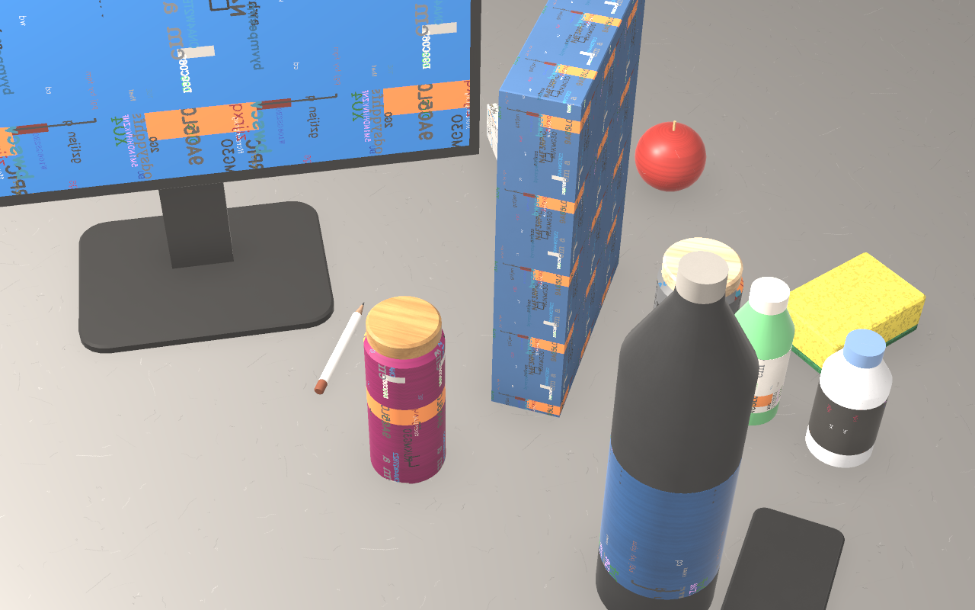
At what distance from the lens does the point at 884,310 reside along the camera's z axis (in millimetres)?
1242

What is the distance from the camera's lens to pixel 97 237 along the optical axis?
1.343 m

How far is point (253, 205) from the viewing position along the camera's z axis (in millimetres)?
1380

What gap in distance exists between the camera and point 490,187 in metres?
1.422

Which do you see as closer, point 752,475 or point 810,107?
point 752,475

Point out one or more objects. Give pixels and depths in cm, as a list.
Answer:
- bottle [850,401]: 111.6 cm
- monitor [212,126]: 120.7 cm

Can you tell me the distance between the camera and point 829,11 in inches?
65.65

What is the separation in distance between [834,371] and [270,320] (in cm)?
47.9

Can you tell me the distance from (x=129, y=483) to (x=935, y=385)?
0.668 meters

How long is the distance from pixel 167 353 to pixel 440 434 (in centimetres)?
27.4

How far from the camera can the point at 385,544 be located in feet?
3.619

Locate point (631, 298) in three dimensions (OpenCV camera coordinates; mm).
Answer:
(129, -6, 1308)

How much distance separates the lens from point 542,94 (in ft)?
3.273

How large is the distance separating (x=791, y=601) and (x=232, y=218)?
2.051 feet

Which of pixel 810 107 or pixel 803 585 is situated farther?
pixel 810 107

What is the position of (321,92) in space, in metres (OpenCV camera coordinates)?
(-0.137, -0.175, 1.206)

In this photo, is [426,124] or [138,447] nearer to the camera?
[138,447]

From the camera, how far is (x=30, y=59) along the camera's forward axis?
3.711ft
